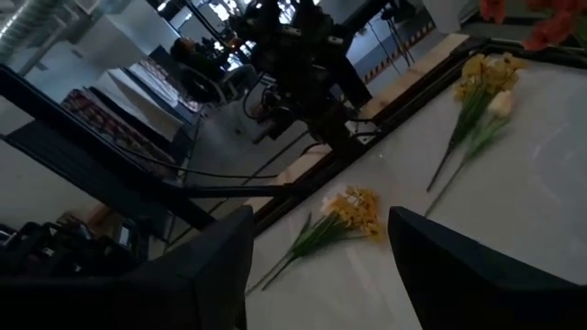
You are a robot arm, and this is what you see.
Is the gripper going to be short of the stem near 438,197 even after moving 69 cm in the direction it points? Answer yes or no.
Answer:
no
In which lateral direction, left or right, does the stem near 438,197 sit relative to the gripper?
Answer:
right
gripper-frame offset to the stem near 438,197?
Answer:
22.1 cm right, 16.3 cm down, 33.8 cm forward
